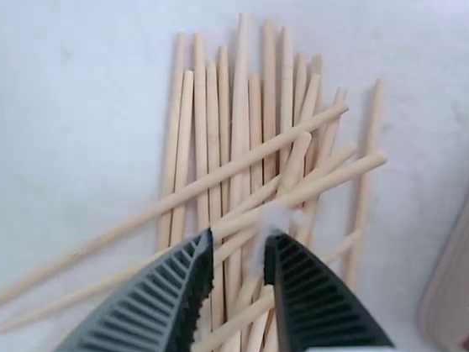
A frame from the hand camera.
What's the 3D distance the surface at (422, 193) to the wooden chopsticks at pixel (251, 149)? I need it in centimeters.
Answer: 8.0cm.
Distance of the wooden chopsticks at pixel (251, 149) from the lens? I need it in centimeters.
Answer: 17.1cm.
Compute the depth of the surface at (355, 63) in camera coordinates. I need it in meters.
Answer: 0.174m.
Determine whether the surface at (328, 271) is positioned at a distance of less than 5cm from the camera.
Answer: No.
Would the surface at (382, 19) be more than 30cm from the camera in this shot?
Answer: No.
